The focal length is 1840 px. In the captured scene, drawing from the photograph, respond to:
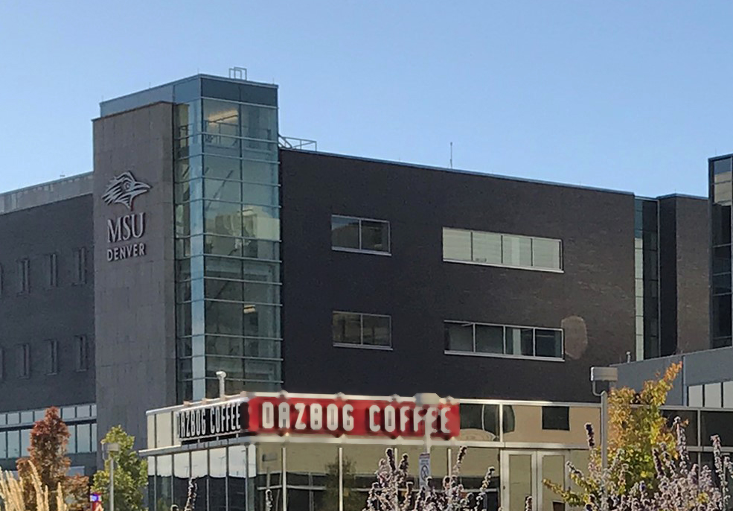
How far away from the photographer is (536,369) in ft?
239

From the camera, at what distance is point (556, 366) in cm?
7379

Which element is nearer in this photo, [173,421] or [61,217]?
[173,421]

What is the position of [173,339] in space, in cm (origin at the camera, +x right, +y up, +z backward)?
(-664, -287, -6284)

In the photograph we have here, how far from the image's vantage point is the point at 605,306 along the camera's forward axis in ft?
249

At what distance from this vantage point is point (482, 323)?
7140 centimetres

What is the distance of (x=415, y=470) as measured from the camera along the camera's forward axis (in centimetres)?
4072

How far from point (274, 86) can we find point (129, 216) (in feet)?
22.2

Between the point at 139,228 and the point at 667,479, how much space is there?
55117 mm

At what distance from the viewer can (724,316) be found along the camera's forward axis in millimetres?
80744

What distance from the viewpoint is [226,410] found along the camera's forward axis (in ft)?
138

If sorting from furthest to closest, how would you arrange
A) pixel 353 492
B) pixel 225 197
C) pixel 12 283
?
pixel 12 283
pixel 225 197
pixel 353 492

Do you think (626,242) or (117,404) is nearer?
(117,404)

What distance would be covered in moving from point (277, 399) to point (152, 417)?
352 inches

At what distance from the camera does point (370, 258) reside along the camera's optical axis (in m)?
67.6

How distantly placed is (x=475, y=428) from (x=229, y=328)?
65.9 ft

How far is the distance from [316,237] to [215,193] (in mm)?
4593

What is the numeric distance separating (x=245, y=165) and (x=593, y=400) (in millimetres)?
19514

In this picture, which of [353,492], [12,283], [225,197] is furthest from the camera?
[12,283]

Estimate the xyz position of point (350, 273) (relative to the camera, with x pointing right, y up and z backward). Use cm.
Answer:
(-58, -64, -6679)

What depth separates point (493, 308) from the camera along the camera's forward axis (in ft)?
236

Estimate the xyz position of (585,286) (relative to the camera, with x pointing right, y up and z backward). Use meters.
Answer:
(8.75, -1.27, -75.38)

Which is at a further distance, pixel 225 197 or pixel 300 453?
pixel 225 197
